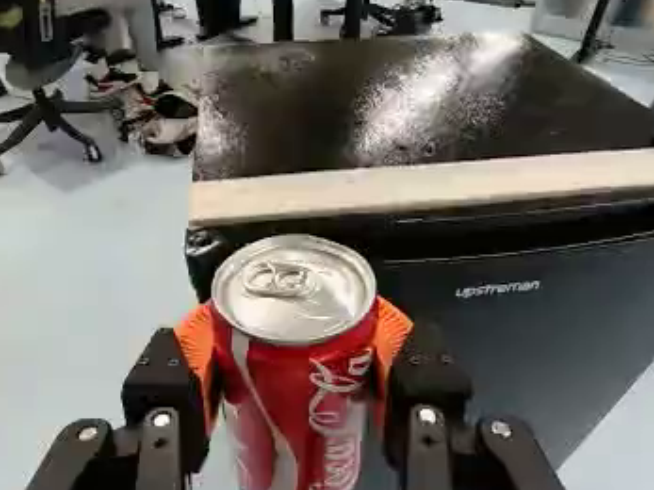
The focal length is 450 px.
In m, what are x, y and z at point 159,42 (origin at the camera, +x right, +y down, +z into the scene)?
(-1.074, -1.299, 2.779)

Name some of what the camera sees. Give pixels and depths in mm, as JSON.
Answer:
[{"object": "red can", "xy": [289, 413], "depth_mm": 159}]

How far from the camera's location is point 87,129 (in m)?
2.05

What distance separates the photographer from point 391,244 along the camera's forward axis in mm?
331

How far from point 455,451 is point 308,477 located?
7.8cm

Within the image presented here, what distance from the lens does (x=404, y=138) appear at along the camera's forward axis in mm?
406

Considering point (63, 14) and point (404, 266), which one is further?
point (63, 14)

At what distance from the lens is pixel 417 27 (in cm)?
235.5

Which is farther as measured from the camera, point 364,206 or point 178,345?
point 364,206

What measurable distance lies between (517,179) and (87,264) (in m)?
1.38

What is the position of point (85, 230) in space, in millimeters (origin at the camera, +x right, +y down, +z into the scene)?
(-842, -49, 1513)

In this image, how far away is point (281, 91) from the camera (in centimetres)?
47.8

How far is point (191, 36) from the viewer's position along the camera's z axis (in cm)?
321.4

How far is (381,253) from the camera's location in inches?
12.90

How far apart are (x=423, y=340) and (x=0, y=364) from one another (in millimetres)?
1319

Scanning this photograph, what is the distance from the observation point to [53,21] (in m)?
1.49

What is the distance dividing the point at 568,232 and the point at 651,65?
3.37 metres

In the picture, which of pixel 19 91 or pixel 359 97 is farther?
pixel 19 91
